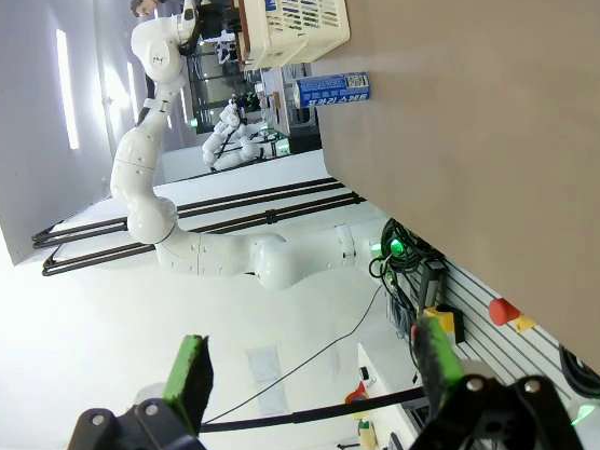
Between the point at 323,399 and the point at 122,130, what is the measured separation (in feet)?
11.539

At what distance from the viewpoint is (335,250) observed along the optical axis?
1.008m

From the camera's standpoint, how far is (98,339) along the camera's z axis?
1.945 meters

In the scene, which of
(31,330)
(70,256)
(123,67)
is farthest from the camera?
(123,67)

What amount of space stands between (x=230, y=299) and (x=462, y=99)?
182.1 cm

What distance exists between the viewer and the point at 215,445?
2.409 meters

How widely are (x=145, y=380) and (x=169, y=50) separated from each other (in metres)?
1.921

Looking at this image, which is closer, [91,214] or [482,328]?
[482,328]

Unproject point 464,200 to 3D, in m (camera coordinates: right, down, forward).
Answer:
(0.199, -0.030, 0.442)

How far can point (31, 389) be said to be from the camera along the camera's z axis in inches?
77.87

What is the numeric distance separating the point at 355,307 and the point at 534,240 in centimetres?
197.9

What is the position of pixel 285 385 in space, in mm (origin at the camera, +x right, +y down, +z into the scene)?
(-103, 1054, 2405)

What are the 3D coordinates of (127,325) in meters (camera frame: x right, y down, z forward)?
(-0.949, 0.547, 1.949)

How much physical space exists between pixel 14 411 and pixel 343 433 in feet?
7.989

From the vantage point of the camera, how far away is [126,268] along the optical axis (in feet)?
6.114

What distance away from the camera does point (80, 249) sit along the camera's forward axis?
5.683ft

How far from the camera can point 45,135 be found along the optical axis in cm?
238.3

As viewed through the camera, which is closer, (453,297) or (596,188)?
(596,188)

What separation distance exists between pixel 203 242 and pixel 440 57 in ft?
2.534

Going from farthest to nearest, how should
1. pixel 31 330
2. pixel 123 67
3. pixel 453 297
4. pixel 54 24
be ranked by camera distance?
pixel 123 67, pixel 54 24, pixel 31 330, pixel 453 297

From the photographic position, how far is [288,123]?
10.331 ft

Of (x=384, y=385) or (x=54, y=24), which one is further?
(x=54, y=24)

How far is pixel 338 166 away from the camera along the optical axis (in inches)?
39.82
